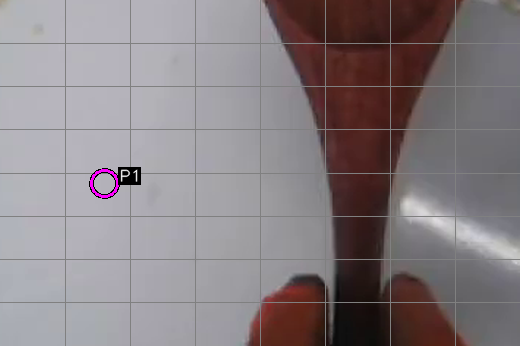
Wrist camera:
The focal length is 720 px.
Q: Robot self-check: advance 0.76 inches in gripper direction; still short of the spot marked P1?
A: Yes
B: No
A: A
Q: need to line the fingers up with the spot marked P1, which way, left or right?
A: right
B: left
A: B
